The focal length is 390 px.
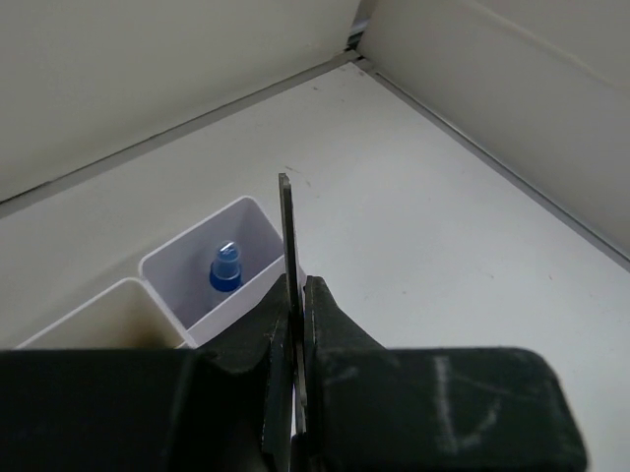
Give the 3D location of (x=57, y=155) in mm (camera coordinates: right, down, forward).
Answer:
(-273, -90, 400)

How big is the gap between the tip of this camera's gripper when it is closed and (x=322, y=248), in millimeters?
285

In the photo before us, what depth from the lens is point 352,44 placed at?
71.1 centimetres

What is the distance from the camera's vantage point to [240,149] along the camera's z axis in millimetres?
486

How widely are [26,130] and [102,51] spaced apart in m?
0.103

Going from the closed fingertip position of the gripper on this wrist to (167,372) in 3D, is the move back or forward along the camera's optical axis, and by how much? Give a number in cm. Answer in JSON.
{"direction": "back", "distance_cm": 11.5}

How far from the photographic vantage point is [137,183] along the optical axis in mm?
424

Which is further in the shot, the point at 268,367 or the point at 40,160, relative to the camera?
the point at 40,160

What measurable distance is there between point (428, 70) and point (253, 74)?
0.310 meters

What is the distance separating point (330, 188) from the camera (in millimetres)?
486

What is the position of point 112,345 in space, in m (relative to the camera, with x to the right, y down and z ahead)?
(-0.138, 0.070, 0.258)

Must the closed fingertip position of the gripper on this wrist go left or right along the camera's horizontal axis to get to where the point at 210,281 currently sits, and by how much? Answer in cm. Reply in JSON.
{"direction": "left", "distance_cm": 7.2}

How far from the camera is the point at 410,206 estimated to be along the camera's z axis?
0.501 metres

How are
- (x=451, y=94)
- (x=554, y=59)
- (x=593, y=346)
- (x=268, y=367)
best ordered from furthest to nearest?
(x=451, y=94) > (x=554, y=59) > (x=593, y=346) > (x=268, y=367)

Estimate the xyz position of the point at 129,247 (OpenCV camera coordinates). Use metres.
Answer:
(-0.187, 0.006, 0.381)

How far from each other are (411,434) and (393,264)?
424 millimetres

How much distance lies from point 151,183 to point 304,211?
0.576ft

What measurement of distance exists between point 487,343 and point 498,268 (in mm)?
106

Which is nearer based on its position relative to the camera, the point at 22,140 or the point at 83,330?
the point at 83,330

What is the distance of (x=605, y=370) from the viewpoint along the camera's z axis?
43.4 centimetres

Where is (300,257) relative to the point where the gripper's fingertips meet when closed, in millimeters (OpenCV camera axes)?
(-13, 1, 272)

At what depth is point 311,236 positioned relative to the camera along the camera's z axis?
44.0 cm

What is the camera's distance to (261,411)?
0.063 m

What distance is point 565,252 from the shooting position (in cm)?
52.3

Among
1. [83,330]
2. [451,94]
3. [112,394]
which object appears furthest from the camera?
[451,94]

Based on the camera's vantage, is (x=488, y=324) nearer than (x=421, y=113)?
Yes

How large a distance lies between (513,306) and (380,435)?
0.484 meters
